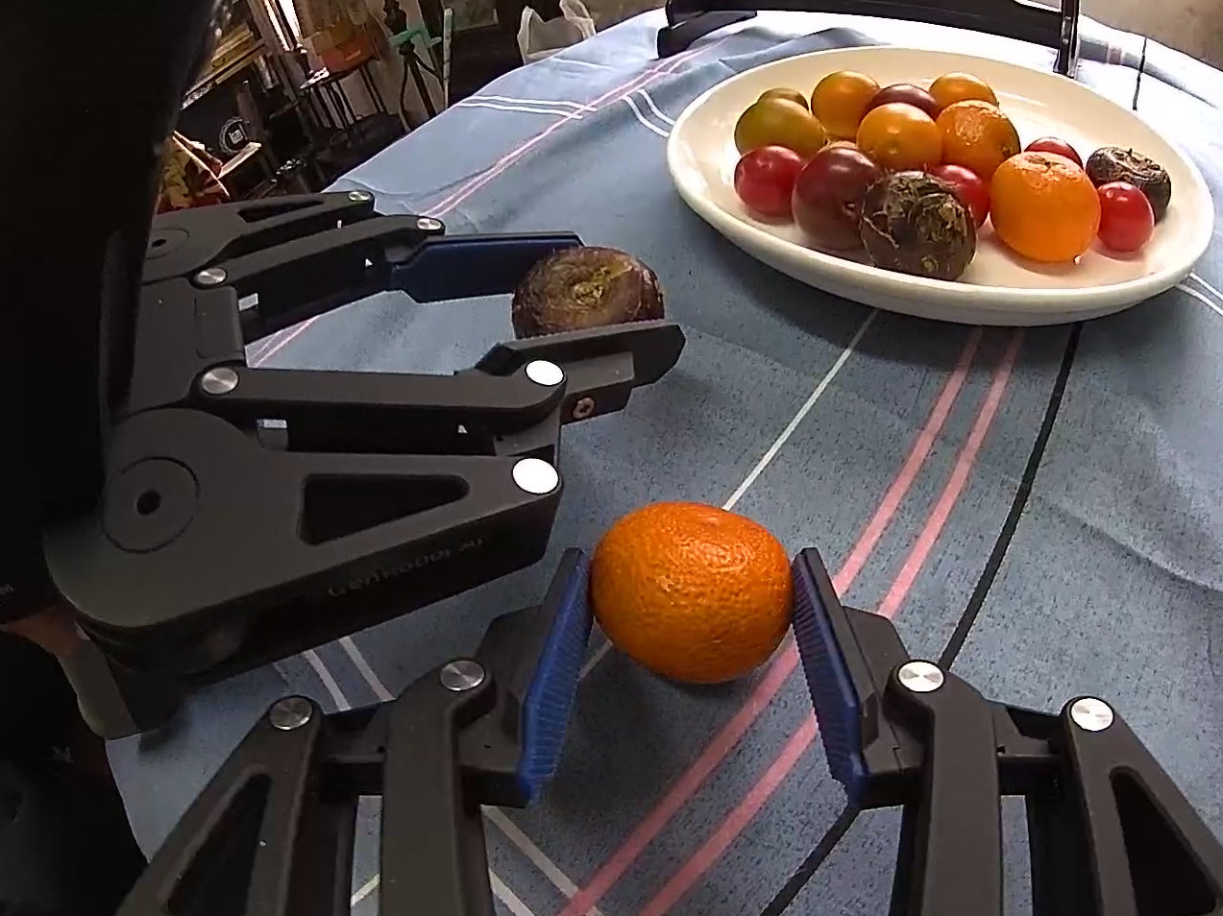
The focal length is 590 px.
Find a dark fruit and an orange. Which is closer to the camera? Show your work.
Dark fruit: pixel (580, 287), depth ≈ 14.7 cm
Orange: pixel (687, 582), depth ≈ 10.8 cm
Compare the depths: 10.8 < 14.7
Answer: orange
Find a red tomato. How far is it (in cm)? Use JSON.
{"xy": [1124, 204], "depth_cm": 17.5}
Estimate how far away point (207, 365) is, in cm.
7.5
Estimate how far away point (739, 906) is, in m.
0.094
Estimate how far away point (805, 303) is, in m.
0.214
